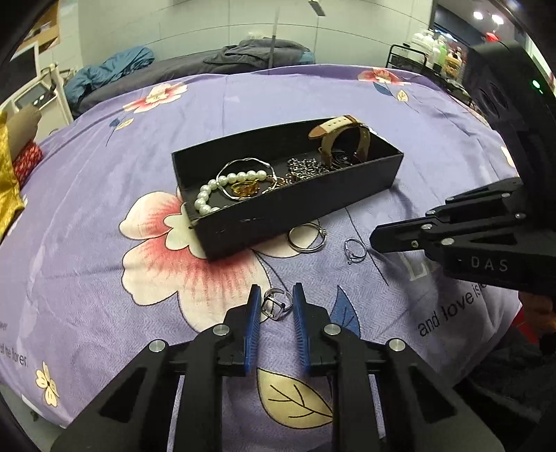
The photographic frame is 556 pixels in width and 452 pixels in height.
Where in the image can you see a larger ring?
(308, 236)

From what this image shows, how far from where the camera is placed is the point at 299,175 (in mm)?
194

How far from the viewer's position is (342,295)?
0.137 m

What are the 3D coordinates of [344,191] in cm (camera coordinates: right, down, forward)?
(5.4, -3.5, 16.5)

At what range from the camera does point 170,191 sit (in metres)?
0.188

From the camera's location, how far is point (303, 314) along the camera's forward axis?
95mm

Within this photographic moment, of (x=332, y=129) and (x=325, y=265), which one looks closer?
(x=325, y=265)

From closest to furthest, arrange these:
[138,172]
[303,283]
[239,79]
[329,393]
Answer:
[329,393], [303,283], [138,172], [239,79]

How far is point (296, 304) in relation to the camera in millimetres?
109

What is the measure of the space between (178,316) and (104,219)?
137 mm

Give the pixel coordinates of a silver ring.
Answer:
[276,306]

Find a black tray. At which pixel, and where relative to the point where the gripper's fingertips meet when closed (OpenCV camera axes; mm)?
[295,208], offset (13, -53, 19)

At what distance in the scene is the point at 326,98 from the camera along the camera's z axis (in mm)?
351

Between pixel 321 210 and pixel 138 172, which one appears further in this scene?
pixel 138 172

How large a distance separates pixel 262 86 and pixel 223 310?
1.516 ft

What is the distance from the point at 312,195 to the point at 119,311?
6.48 inches

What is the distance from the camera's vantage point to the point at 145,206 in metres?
0.173

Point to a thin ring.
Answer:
(354, 249)

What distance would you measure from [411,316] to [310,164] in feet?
0.563

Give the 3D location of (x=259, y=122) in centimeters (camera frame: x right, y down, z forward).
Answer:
(-2.8, -16.8, 28.7)

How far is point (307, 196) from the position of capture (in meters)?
0.146
